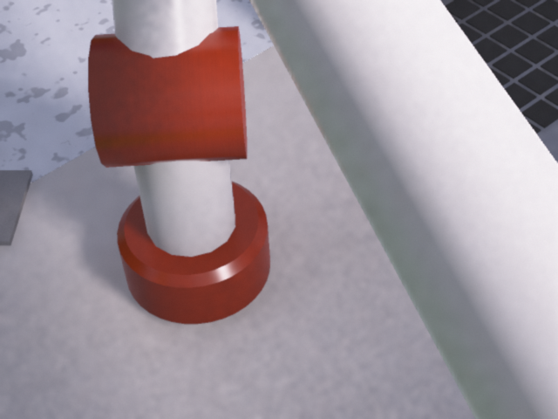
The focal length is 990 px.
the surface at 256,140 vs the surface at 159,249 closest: The surface at 159,249.
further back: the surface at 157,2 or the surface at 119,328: The surface at 119,328.
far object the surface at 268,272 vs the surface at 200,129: The surface at 268,272.
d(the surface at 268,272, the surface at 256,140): 4 inches.
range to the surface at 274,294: 19 inches.
